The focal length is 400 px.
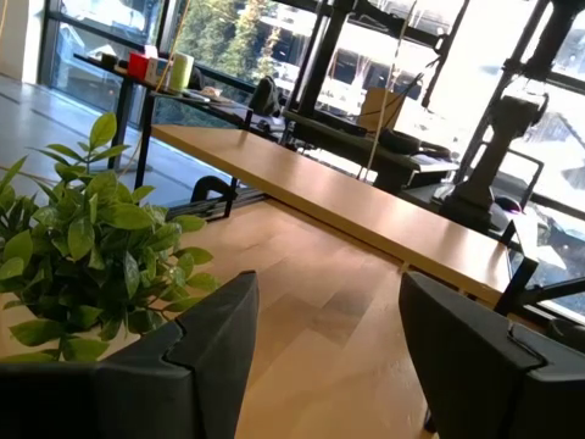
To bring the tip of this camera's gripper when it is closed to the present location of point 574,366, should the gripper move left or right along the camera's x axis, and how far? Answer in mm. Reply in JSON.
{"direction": "right", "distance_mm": 31}

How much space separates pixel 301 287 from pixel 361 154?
657 mm

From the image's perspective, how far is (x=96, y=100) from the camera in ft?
11.61

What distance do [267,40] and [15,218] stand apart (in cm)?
306.7

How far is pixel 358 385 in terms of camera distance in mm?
377

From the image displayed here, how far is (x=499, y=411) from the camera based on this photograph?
0.06 meters

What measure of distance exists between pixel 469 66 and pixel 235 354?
89.01 inches

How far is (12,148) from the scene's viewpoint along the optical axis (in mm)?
2472

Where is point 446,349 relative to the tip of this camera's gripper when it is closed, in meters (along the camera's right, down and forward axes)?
(0.020, 0.006, -0.031)

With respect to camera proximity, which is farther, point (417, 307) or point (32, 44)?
point (32, 44)

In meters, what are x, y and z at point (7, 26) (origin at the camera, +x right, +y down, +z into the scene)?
(-2.588, -1.757, 3.579)

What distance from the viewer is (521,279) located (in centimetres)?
34.0

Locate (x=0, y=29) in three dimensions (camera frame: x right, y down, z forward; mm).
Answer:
(-2645, -1718, 3567)

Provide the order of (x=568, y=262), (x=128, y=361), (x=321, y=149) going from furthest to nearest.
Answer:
(x=568, y=262), (x=321, y=149), (x=128, y=361)

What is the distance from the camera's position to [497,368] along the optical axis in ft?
0.20

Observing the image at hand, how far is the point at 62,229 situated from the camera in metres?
0.23

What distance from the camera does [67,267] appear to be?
0.785ft

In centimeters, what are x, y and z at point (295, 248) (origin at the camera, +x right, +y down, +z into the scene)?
(0.5, 4.7, 64.9)

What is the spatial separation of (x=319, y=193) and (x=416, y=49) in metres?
1.13

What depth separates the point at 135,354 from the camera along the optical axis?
6.1cm

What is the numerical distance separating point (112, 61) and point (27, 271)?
264.1 cm

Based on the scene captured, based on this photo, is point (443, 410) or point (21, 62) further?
point (21, 62)

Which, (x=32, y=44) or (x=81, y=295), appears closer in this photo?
(x=81, y=295)

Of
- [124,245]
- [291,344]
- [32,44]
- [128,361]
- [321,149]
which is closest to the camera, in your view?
[128,361]

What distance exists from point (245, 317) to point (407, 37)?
1.39m

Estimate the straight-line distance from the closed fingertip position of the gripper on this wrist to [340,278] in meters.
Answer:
0.49

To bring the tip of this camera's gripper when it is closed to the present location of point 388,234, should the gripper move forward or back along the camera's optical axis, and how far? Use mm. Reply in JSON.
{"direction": "forward", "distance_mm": 256}
